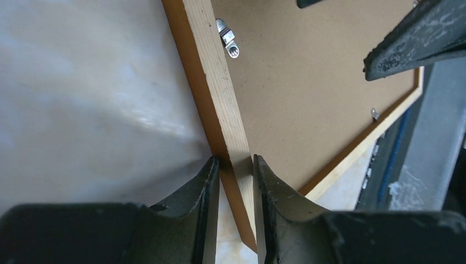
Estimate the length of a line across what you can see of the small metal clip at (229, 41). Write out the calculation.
True span ≈ 2.3 cm
Edges: (221, 19), (235, 58)
Apparent span = sqrt((235 - 221)^2 + (58 - 19)^2) = 41 px
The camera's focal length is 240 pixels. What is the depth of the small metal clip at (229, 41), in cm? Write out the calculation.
Distance from the camera = focal length * true span / apparent span = 240 * 2.3 / 41 = 13.5 cm
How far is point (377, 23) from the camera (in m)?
0.249
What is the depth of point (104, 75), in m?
0.108
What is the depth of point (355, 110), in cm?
24.4
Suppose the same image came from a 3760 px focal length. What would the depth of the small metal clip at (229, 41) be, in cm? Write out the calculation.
Distance from the camera = focal length * true span / apparent span = 3760 * 2.3 / 41 = 210.9 cm
